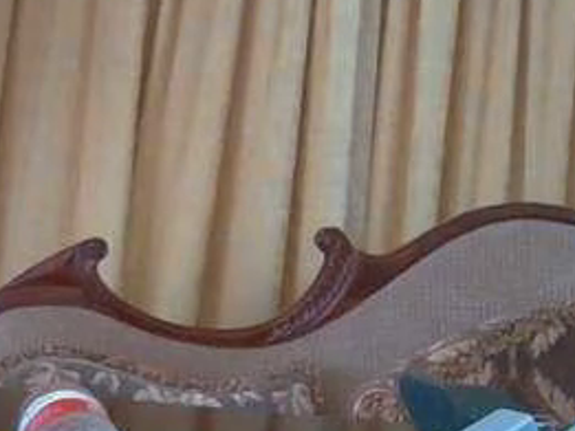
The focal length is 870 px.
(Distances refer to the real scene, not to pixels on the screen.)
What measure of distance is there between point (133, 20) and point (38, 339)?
1.066m

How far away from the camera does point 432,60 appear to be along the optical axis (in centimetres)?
271.8

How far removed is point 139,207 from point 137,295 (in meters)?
0.259

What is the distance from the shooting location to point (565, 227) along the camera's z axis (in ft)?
7.222

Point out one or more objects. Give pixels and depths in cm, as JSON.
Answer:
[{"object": "bottle", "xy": [67, 425], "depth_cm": 51.8}]

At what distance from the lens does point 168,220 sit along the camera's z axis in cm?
254.9

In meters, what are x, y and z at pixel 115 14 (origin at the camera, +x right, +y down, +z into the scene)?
(-0.503, -0.592, 2.486)

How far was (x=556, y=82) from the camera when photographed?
9.254 feet

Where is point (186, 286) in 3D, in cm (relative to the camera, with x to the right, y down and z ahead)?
(-30.1, 21.0, 255.1)

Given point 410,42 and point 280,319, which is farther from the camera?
point 410,42

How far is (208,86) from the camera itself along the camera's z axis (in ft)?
8.404

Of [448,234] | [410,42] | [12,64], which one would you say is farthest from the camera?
[410,42]

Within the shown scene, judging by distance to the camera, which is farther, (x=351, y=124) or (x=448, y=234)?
(x=351, y=124)

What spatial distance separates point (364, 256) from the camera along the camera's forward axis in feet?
6.990

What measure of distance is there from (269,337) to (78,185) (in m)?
0.812

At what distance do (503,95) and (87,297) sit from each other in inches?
59.04

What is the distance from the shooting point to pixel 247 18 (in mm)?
2588

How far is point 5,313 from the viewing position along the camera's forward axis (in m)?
1.897
